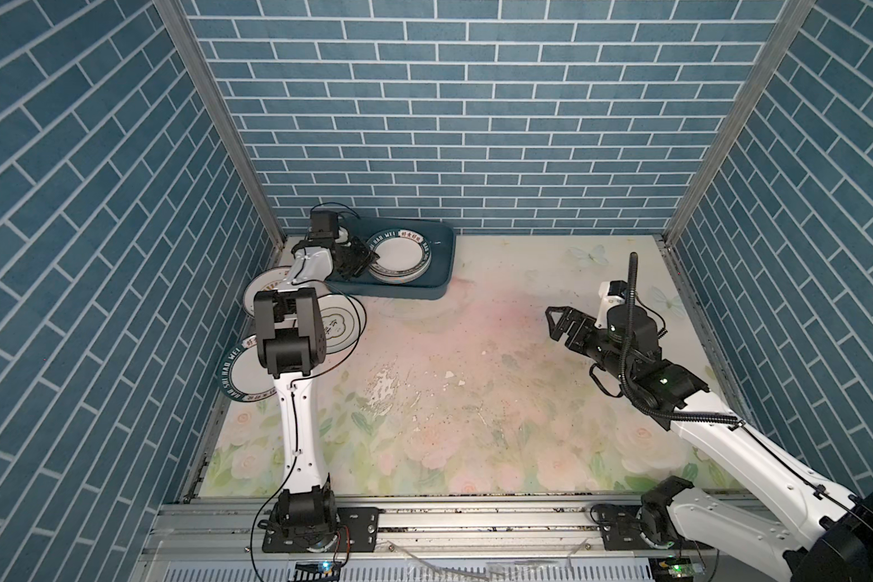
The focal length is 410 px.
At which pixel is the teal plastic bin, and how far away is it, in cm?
(439, 232), 120.3 cm
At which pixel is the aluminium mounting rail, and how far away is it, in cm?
(433, 547), 74.3 cm
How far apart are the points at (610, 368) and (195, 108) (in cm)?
100.1
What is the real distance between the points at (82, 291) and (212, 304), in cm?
33.5
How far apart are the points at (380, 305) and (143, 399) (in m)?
0.520
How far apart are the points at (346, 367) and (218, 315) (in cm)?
32.7
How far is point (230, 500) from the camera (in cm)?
79.9
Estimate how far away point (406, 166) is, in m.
1.097
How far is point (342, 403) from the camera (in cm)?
91.5
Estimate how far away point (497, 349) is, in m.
1.001
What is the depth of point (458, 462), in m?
0.835
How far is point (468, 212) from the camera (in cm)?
123.1
